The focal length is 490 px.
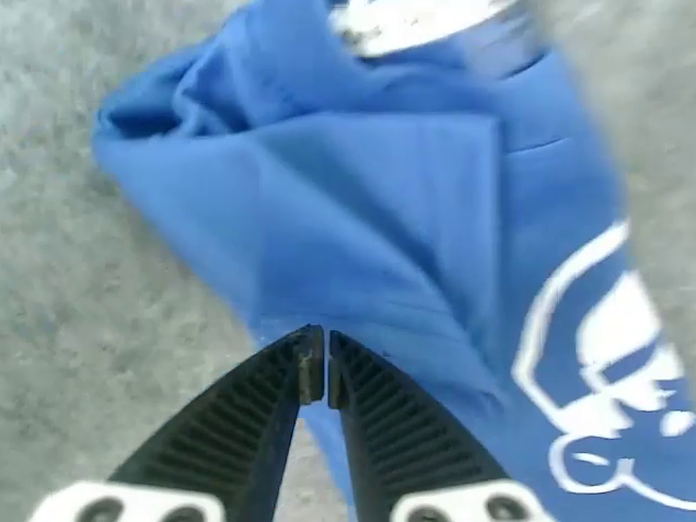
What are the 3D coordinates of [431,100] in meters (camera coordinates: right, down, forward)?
(0.021, -0.040, 0.122)

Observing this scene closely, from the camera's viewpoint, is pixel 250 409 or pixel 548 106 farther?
pixel 548 106

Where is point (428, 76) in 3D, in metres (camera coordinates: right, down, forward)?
(0.020, -0.045, 0.120)

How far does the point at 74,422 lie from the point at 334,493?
0.101 meters

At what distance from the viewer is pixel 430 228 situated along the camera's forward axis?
5.25 inches

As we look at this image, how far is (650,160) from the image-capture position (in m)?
0.139

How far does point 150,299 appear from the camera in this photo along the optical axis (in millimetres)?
161

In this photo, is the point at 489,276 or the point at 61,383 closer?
the point at 489,276

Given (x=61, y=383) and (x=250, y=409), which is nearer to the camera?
(x=250, y=409)

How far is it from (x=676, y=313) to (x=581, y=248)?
1.96 inches

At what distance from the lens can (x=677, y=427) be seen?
17.0cm

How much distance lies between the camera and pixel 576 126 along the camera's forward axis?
0.416ft

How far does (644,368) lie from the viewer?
0.157 m

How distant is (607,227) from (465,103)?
0.054 m

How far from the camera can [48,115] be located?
13.9 cm

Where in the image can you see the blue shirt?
(359,217)

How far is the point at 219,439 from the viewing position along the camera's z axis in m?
0.090

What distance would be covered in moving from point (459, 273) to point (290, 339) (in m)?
0.050
